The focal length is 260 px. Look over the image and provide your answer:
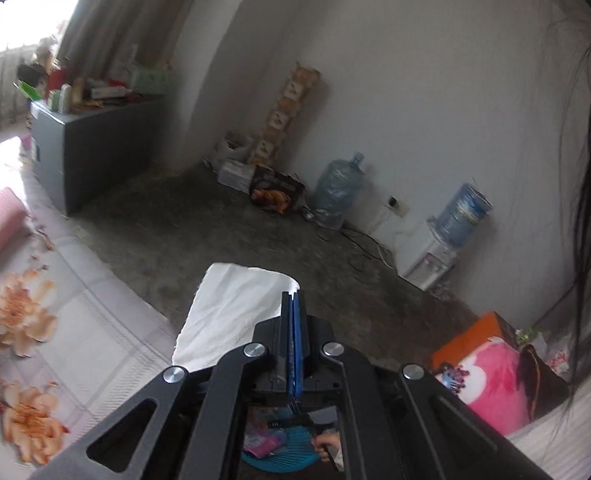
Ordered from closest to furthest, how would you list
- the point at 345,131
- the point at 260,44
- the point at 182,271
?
the point at 182,271, the point at 260,44, the point at 345,131

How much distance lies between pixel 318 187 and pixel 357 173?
0.847 ft

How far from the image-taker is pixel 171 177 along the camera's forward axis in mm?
1257

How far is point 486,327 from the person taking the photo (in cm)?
87.8

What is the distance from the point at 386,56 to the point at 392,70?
0.10 m

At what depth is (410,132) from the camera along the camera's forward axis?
1.40m

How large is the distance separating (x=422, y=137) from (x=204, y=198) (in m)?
1.38

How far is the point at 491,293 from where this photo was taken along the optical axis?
68.24 inches

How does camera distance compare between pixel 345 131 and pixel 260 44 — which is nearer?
pixel 260 44

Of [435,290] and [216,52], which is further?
[435,290]

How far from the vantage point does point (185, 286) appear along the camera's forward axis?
84.9 cm

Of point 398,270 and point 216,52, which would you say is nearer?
point 216,52

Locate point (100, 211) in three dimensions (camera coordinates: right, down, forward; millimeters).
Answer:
(-840, -121, 857)

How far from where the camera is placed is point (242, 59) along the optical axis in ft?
3.72

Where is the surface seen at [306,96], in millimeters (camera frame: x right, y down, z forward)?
(68, -843, 1334)

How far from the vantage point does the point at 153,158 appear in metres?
1.20

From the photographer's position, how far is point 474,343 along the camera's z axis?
0.90 metres

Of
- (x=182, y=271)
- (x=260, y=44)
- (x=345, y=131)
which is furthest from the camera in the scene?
(x=345, y=131)

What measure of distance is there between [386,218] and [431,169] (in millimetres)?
472

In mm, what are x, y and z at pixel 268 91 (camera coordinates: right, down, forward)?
(-177, -993, 1497)

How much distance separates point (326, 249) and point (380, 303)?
1.428 ft

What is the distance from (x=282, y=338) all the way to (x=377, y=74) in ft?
5.49

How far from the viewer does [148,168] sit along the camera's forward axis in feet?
3.77
